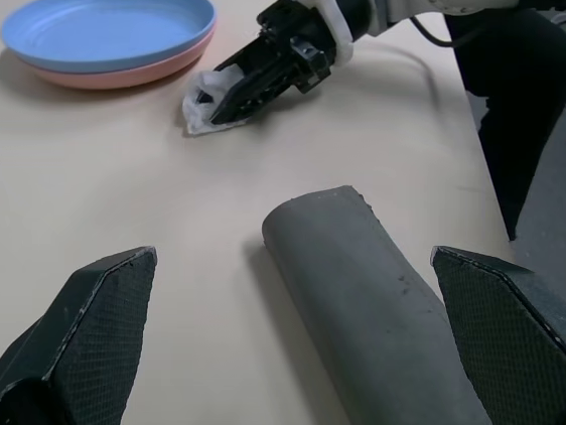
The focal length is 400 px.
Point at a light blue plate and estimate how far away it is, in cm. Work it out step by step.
Pixel: (59, 42)
Edges: (2, 38), (214, 17)
Apparent span = sqrt((214 - 2)^2 + (38 - 17)^2) = 213 px
Actual span: about 19.2 cm
Depth = focal length * actual span / apparent span = 400 * 19.2 / 213 = 36.1 cm
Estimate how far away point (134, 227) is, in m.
0.239
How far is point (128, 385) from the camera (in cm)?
8.0
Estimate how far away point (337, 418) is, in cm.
16.6
